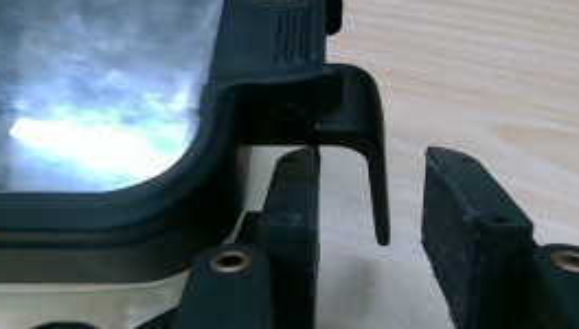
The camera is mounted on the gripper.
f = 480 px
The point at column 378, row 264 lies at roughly 15.2 cm from the camera.
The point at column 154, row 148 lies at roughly 10.7 cm from the camera.
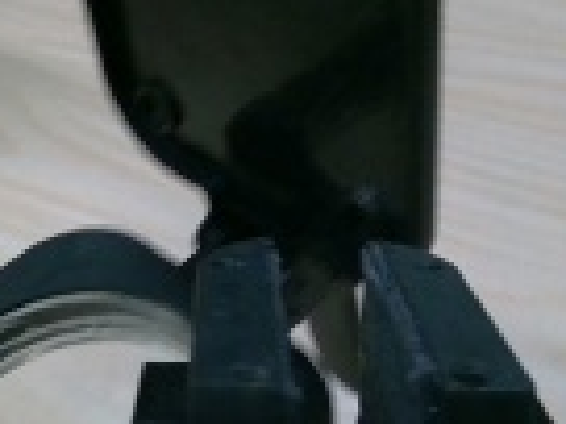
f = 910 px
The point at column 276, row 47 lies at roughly 12.2 cm from the camera.
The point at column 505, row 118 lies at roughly 30.9 cm from the camera.
